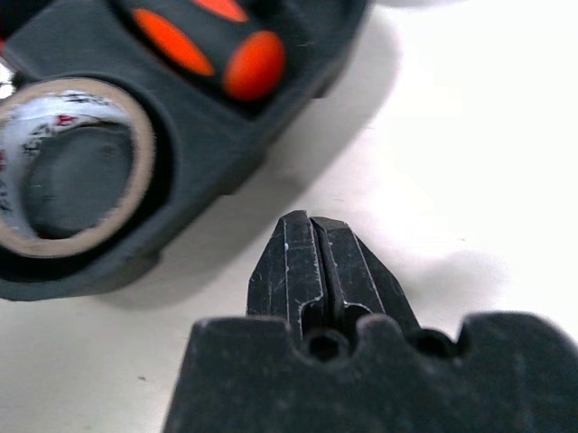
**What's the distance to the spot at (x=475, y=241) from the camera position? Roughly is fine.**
Around 119 millimetres.

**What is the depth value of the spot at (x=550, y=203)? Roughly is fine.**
I'd say 122 millimetres.

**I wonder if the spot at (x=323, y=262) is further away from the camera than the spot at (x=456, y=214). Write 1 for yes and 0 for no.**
0

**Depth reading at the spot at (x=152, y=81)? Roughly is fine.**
It's 111 millimetres away.

